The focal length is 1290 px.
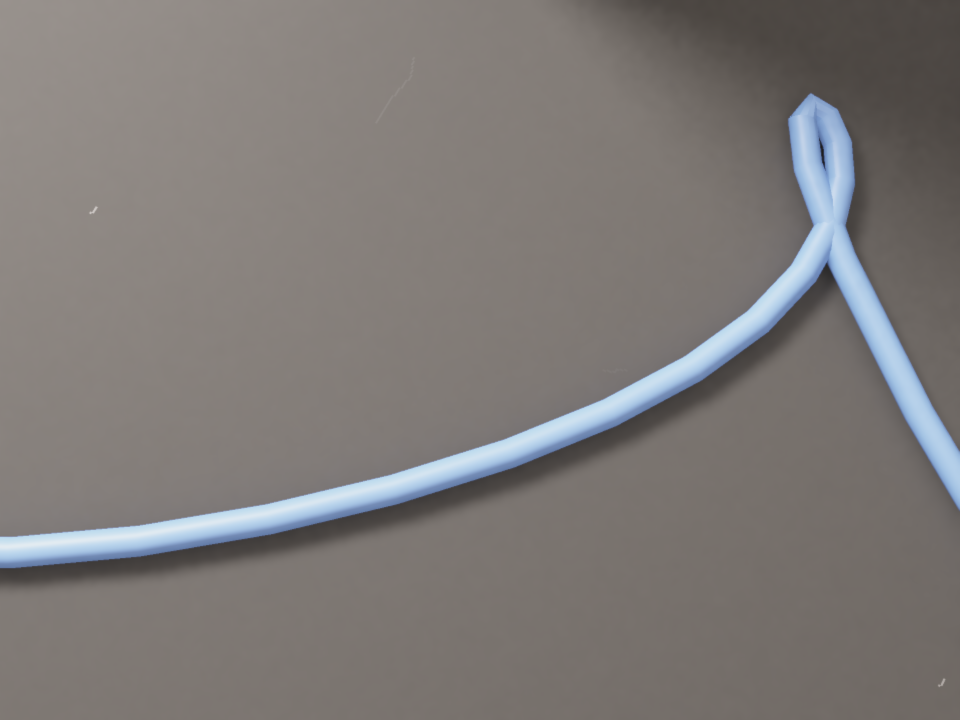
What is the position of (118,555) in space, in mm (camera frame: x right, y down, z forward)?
(-63, 34, 227)

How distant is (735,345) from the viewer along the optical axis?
9.51 inches

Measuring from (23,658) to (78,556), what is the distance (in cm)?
2.0

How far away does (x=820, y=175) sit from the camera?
249 mm

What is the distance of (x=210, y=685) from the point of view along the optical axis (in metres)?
0.23

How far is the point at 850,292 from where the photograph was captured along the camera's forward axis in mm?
246

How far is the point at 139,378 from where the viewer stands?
0.24 m

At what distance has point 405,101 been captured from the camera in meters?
0.25

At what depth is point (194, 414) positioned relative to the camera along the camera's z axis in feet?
0.78

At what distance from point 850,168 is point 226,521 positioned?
0.445 ft

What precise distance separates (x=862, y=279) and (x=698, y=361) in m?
0.04

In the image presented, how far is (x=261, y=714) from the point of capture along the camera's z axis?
0.23 meters

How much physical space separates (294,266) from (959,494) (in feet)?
0.43

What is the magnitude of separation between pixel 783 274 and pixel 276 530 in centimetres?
10.6

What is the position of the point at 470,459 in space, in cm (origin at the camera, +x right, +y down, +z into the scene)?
(-0.2, 1.8, 23.3)

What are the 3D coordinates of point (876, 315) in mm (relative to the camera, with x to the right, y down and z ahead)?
(75, -8, 244)

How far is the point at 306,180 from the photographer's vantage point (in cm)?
24.8

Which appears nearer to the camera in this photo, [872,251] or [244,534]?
[244,534]

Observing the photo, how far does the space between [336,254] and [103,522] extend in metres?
0.07
